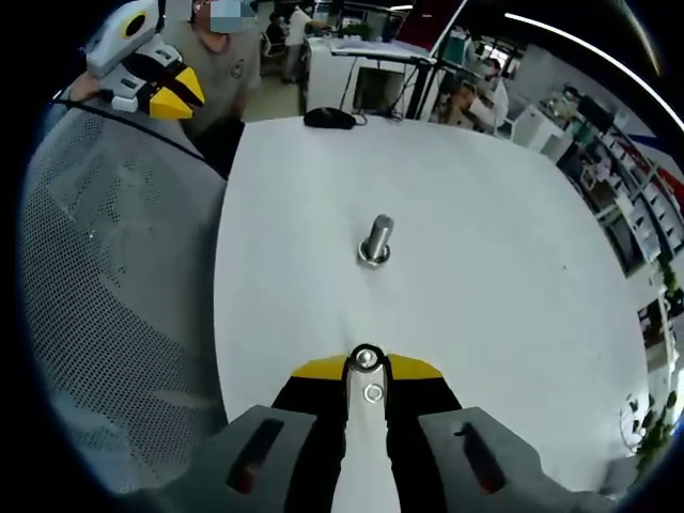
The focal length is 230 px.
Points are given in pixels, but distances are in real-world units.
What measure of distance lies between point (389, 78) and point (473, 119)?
97.8cm

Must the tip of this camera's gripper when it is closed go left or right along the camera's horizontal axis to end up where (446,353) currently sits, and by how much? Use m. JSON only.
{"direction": "right", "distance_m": 0.088}

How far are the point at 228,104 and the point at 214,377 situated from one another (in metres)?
0.889

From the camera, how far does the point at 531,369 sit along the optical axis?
0.679ft

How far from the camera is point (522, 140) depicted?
228.5cm

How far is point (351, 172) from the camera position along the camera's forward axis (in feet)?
1.151

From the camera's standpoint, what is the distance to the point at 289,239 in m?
0.267

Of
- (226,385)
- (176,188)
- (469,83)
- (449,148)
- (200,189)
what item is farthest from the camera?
(469,83)

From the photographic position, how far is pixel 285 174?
33.1cm

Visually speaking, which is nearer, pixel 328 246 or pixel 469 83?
pixel 328 246

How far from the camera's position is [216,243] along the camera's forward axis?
273mm

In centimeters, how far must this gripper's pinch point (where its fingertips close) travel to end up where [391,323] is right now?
10.5

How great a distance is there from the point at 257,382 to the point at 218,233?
0.191m

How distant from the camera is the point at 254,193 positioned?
0.991 feet

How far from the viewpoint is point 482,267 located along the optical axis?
0.928ft

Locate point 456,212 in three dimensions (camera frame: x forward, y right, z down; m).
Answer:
(0.335, 0.165, -0.071)

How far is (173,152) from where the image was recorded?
197mm

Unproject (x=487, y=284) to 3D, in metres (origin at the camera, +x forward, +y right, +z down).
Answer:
(0.269, 0.181, 0.039)

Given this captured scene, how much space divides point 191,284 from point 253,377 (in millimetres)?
137

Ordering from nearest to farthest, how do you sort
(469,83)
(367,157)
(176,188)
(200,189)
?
1. (176,188)
2. (200,189)
3. (367,157)
4. (469,83)

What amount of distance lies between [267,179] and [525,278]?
1.438 feet

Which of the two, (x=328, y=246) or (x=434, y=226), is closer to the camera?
(x=328, y=246)

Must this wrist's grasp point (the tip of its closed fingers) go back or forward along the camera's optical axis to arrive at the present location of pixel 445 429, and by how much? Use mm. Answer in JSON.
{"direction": "back", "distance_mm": 81}

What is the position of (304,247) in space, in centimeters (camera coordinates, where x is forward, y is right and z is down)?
(26.4, -6.0, -1.0)

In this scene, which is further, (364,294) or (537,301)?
(537,301)

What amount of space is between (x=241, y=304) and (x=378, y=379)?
0.161 m

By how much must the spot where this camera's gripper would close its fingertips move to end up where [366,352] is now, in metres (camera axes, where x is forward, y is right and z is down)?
(-0.003, -0.004, 0.001)
